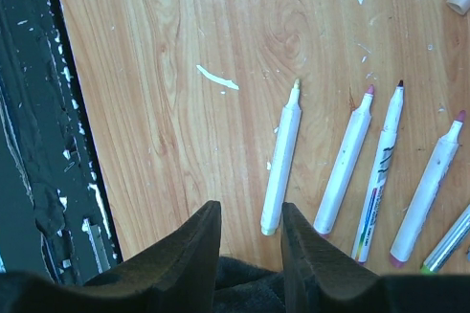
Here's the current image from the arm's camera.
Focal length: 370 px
Quick one: lateral offset from the jaws to the white marker at [446, 146]?
(A) right: 119 mm
(B) left: 119 mm
-> (A) right: 119 mm
How far ahead of the fingertips, in the direction they point, is the white pen at [291, 112]?
(A) 53 mm
(B) 106 mm
-> (B) 106 mm
if the hand moves 200 mm straight ahead, does it still fall short of the white marker at [446, 146]
(A) Yes
(B) No
-> (B) No
My fingers vs the white pen at [291, 112]: how far apart, left to right?
(A) right: 23 mm
(B) left: 23 mm
-> (A) right: 23 mm
